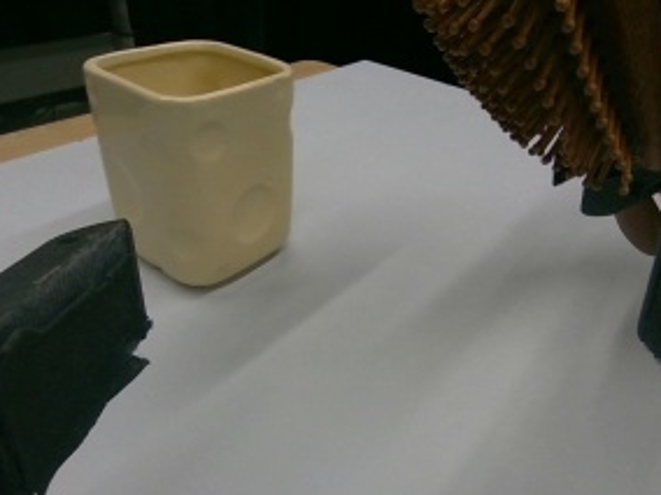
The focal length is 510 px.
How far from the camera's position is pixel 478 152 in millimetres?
464

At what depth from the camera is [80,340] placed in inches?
2.92

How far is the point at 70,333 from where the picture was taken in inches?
2.84

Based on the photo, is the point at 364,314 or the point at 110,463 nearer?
the point at 110,463

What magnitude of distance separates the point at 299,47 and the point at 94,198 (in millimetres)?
1275

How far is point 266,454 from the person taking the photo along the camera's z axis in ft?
0.674

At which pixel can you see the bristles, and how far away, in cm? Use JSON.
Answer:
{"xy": [524, 66], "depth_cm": 13.9}

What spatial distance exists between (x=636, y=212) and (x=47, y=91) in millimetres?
1814

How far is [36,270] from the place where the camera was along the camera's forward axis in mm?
73

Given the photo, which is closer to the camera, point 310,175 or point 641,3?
point 641,3

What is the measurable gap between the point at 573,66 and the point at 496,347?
0.537 feet

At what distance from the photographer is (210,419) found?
0.218 metres

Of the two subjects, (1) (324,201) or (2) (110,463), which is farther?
(1) (324,201)

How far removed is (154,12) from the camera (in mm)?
1969

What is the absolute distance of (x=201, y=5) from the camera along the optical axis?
2076 millimetres

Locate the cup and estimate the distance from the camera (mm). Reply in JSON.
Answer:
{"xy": [194, 154], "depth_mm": 232}

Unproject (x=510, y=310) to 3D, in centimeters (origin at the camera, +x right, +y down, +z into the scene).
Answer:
(10.4, 3.6, 28.6)

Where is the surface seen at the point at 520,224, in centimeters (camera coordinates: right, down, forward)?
(13.9, -1.7, 36.4)

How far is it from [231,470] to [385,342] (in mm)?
99
